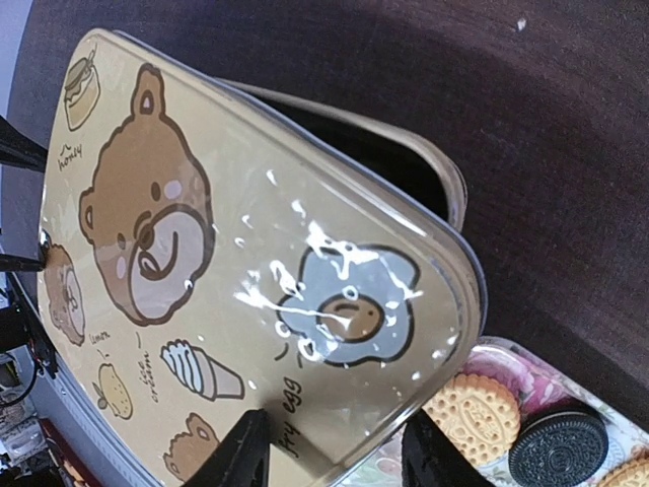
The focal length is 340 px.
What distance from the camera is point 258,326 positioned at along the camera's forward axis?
8.8 centimetres

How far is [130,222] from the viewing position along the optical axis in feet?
0.345

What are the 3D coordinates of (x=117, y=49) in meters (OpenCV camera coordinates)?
(-0.077, -0.070, 0.095)

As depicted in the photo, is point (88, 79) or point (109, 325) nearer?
point (88, 79)

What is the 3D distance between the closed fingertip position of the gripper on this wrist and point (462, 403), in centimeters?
5.9

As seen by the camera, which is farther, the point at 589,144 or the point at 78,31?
the point at 78,31

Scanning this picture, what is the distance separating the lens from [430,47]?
0.378 ft

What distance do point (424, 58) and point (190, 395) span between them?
0.500 feet

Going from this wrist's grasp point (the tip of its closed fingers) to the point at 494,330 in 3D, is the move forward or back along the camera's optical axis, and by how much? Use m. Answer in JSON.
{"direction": "forward", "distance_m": 0.032}

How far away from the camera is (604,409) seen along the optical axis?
9.4 centimetres

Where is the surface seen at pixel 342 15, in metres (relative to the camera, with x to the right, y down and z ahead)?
(0.005, -0.097, 0.126)

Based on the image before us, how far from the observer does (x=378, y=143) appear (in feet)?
0.250

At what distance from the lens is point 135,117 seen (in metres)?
0.095

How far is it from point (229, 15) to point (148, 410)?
7.67 inches

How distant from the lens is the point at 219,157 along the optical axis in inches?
3.25

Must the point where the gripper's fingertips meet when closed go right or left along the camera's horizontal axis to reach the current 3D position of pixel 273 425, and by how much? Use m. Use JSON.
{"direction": "left", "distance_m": 0.018}

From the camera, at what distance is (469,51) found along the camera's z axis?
0.360ft

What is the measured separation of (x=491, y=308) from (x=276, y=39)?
151 millimetres

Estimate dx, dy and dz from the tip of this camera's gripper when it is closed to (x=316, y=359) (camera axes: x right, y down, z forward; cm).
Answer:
(-0.5, -2.5, -1.0)

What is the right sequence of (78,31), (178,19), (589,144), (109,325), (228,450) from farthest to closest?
1. (78,31)
2. (178,19)
3. (109,325)
4. (589,144)
5. (228,450)

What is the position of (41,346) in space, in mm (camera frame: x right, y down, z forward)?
(-399, 145, 343)

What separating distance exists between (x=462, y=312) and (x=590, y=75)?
4.19 inches

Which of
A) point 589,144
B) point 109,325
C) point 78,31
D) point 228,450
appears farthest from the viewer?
point 78,31

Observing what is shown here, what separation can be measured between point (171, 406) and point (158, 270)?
56 millimetres

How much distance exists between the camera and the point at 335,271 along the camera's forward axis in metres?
0.075

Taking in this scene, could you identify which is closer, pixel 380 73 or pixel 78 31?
pixel 380 73

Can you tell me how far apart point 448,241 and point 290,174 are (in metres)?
0.037
